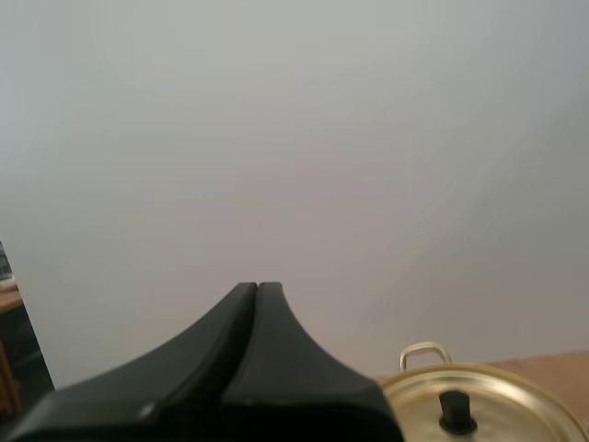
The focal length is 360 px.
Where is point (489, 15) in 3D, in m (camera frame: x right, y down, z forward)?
(0.221, -0.241, 0.416)

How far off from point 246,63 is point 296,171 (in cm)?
15.2

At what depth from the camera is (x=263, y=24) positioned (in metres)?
0.45

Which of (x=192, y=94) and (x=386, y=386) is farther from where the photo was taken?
(x=192, y=94)

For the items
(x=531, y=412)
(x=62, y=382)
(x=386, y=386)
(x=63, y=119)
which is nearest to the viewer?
(x=531, y=412)

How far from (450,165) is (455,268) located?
0.14m

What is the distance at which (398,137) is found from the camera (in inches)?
17.68

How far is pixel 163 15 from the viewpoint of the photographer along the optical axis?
45.5cm

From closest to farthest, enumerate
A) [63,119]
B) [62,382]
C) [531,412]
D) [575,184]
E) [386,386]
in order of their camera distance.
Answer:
[531,412] < [386,386] < [575,184] < [63,119] < [62,382]

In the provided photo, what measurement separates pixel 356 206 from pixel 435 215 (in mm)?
102

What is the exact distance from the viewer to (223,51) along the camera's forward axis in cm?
45.6

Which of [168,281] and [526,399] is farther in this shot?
[168,281]

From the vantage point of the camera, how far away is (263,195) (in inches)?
18.87

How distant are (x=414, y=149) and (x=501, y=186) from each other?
0.12 metres

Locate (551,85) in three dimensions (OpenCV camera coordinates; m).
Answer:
(0.300, -0.161, 0.424)

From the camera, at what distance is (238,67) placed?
457 mm

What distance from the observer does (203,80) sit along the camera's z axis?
46.3cm

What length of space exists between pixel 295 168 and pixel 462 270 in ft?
0.84

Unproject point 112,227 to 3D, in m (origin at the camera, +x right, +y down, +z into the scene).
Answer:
(-0.270, 0.011, 0.511)

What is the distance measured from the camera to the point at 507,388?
32.0 centimetres

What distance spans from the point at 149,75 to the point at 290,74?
0.616 ft

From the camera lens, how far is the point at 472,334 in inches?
18.93

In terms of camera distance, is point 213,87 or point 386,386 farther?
point 213,87
